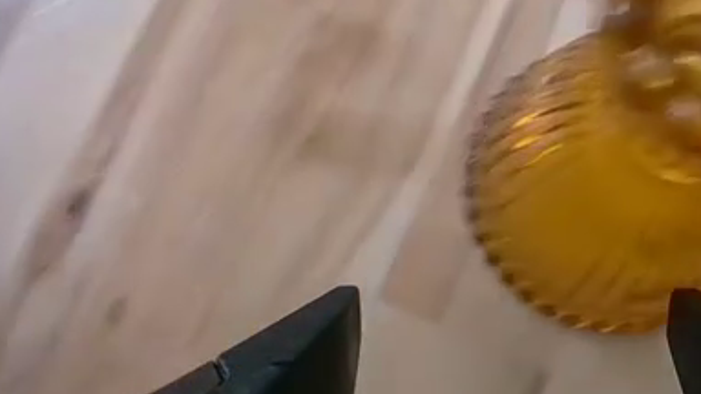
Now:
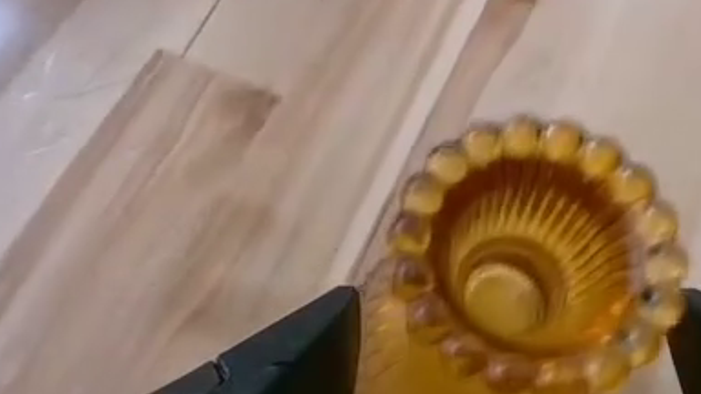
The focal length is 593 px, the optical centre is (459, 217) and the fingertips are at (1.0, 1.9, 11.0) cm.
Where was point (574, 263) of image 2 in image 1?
out of view
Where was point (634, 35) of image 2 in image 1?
out of view
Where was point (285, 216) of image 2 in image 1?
[397, 31]
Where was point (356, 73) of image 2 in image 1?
out of view
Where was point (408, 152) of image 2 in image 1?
out of view
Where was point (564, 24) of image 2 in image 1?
out of view
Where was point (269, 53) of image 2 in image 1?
out of view
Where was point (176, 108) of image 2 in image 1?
out of view
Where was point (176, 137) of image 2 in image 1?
out of view
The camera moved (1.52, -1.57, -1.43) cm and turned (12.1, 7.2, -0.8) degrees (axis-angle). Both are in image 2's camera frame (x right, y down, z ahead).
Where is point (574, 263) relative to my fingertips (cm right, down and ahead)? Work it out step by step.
Same point in image 1: out of view, so can't triangulate
Estimated depth ≈ 9.7 cm
Right of the camera = (x - centre x) · depth / focal length = (574 - 459) · 9.7 / 593 = 1.9 cm
Down from the camera = (y - centre y) · depth / focal length = (263 - 217) · 9.7 / 593 = 0.8 cm
From the fingertips = (right, down, depth) - fingertips = (1.9, 0.8, 9.7) - (1.0, 1.9, 11.0) = (0.9, -1.1, -1.3) cm
Between the fingers? maybe
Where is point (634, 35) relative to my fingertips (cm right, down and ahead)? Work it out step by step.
Same point in image 1: out of view, so can't triangulate
Estimated depth ≈ 21.1 cm
Right of the camera = (x - centre x) · depth / focal length = (634 - 459) · 21.1 / 593 = 6.2 cm
Down from the camera = (y - centre y) · depth / focal length = (35 - 217) · 21.1 / 593 = -6.5 cm
From the fingertips = (right, down, depth) - fingertips = (6.2, -6.5, 21.1) - (1.0, 1.9, 11.0) = (5.2, -8.4, 10.1) cm
Between the fingers? no
